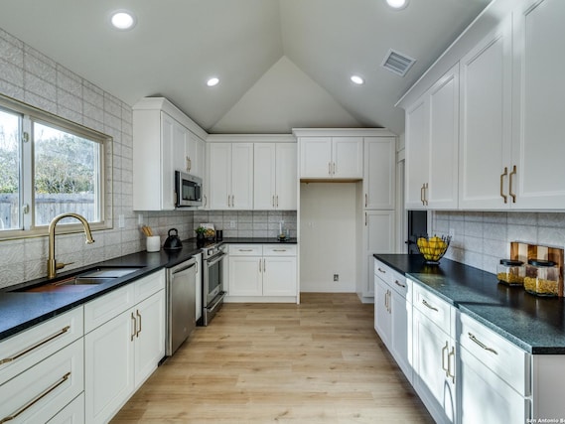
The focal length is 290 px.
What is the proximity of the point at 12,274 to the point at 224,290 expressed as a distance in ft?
8.67

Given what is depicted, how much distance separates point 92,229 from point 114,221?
28 cm

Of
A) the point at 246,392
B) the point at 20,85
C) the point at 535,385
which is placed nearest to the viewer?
the point at 535,385

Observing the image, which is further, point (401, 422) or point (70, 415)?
point (401, 422)

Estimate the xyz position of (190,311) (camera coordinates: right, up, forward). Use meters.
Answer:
(-0.94, -1.01, 3.01)

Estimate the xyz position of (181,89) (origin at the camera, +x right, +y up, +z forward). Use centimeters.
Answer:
(-108, 131, 317)

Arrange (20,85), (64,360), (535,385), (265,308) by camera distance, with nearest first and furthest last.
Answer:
1. (535,385)
2. (64,360)
3. (20,85)
4. (265,308)

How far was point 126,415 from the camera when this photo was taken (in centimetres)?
200

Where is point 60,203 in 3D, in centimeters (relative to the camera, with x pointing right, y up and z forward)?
(-166, 7, 224)

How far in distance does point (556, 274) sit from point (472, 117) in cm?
99

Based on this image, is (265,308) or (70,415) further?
(265,308)

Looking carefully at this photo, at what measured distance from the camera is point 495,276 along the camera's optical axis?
1987mm

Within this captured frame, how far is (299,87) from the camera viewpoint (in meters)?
4.05

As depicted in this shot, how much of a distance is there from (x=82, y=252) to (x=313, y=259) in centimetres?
327

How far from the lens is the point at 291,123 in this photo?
14.7ft

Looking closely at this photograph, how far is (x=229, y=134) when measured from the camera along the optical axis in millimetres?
4584

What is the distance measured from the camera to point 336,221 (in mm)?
4780

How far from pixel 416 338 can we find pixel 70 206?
2.78 m

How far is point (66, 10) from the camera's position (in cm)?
184

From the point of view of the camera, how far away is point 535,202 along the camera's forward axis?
1271 mm

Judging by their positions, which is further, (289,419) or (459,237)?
(459,237)

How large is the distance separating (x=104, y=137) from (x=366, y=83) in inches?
104

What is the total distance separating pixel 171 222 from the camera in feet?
12.7
